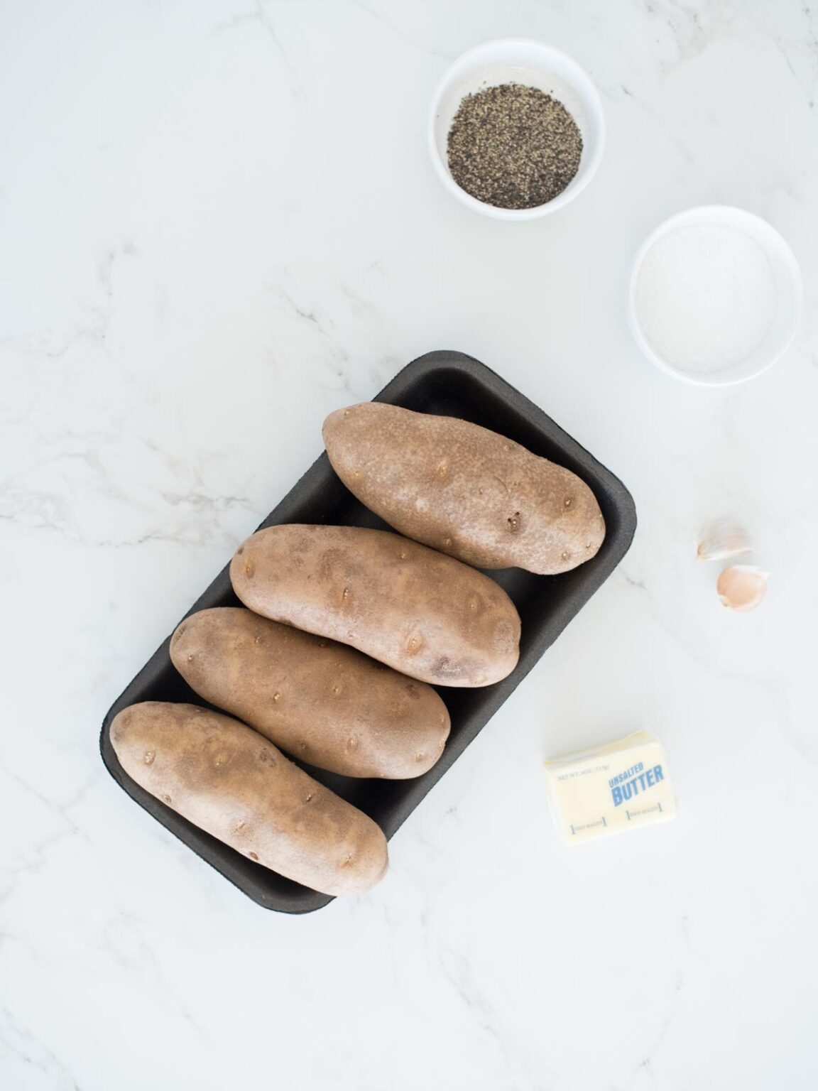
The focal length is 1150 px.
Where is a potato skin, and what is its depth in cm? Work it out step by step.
Pixel: (383, 600)
Edge pixels: (237, 552), (518, 646)
Size in the image = sqrt((518 - 237)^2 + (646 - 552)^2) = 296 px
True size: about 12.0 cm
Depth = focal length * true size / size in the image = 1150 * 12.0 / 296 = 46.6 cm
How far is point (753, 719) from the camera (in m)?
0.548
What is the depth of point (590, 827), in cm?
53.0
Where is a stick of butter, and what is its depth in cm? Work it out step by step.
Pixel: (610, 788)
Edge pixels: (551, 806), (667, 771)
Size in the image = sqrt((667 - 551)^2 + (806 - 771)^2) = 121 px
True size: about 5.6 cm
Depth = focal length * true size / size in the image = 1150 * 5.6 / 121 = 53.2 cm
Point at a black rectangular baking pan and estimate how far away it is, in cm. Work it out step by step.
Pixel: (463, 705)
Edge pixels: (205, 858), (549, 421)
Size in the image = sqrt((549 - 205)^2 + (858 - 421)^2) = 556 px
True size: about 23.9 cm
Depth = focal length * true size / size in the image = 1150 * 23.9 / 556 = 49.4 cm
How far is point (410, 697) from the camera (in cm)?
47.6
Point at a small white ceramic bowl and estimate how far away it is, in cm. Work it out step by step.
Pixel: (779, 275)
Edge pixels: (726, 205), (735, 382)
Size in the image = sqrt((735 - 726)^2 + (382 - 205)^2) = 177 px
True size: about 8.1 cm
Depth = focal length * true size / size in the image = 1150 * 8.1 / 177 = 52.6 cm
